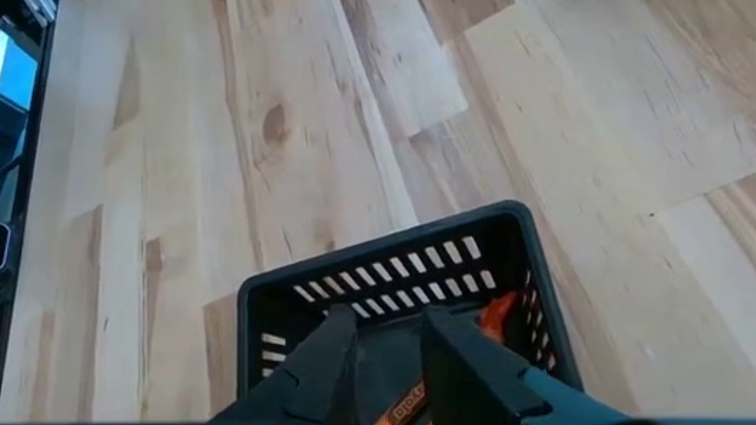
Q: Looking at the gripper, is the black basket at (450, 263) off to its left or its right?
A: right
Q: Looking at the gripper, is the crayon at (408, 405) off to its left or its right?
A: right
Q: Gripper frame: the crayon at (408, 405)'s up/down offset from the tool axis? Answer in centimeters.
A: down by 6.6
